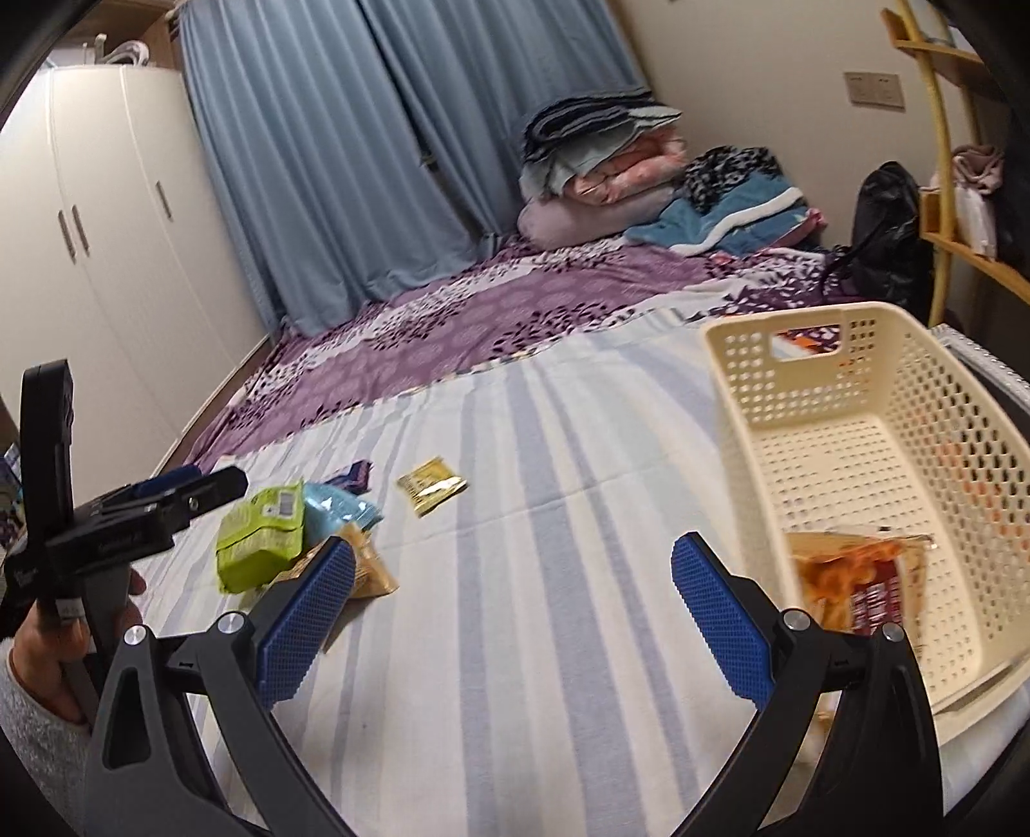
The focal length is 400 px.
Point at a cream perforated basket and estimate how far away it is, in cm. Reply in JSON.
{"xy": [805, 400], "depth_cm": 26.4}
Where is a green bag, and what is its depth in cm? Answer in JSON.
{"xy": [261, 535], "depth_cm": 28.8}
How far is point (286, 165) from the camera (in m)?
1.127
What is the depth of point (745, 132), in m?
0.858
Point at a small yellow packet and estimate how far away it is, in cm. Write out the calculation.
Position in the image: (432, 483)
Opposite edges: (408, 499), (453, 471)
Apparent size = √((453 − 408)² + (499 − 471)²) = 53 px
Physical size ≈ 5.3 cm
Depth = focal length × physical size ÷ apparent size = 400 × 5.3 ÷ 53 = 40.0 cm
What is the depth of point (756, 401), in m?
0.279
